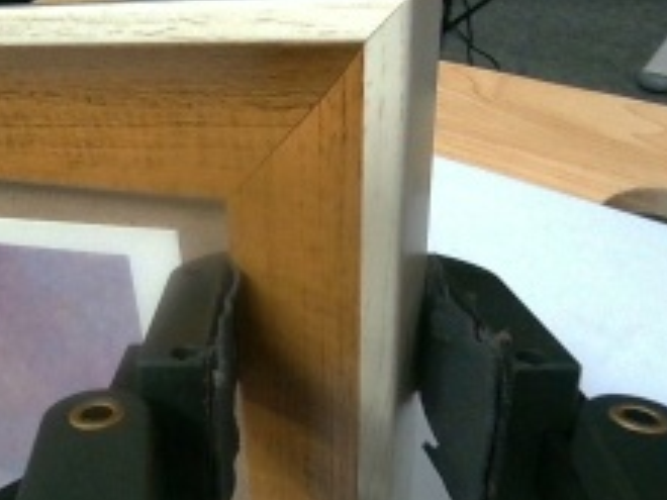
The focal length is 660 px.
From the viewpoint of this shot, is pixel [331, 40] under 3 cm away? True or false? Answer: false
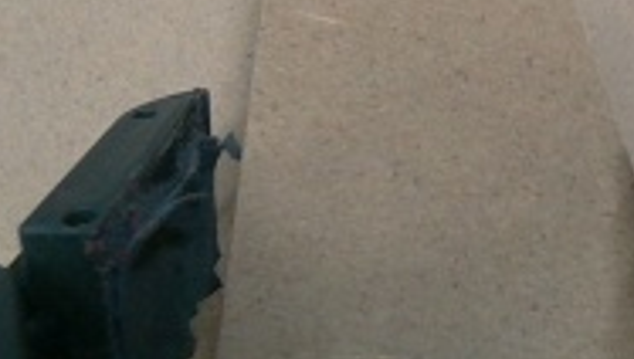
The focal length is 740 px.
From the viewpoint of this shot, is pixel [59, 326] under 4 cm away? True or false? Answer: false
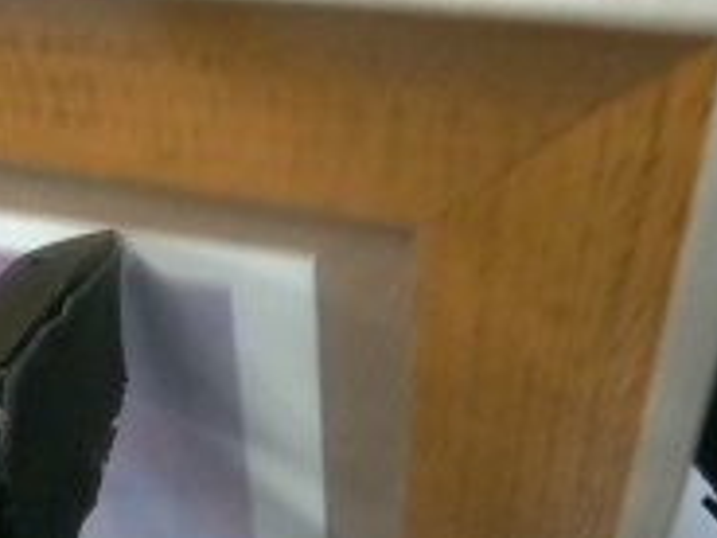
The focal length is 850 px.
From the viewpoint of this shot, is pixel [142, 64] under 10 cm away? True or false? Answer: true
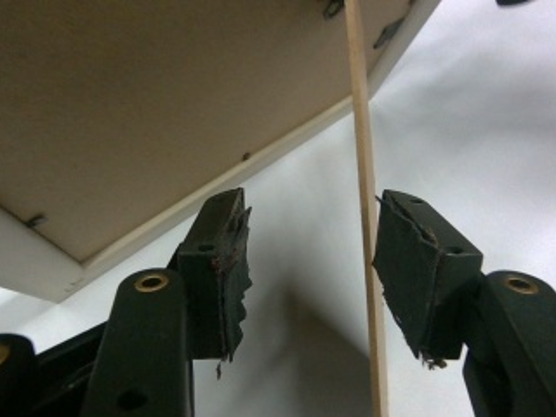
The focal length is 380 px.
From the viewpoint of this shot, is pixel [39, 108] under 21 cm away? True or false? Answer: true
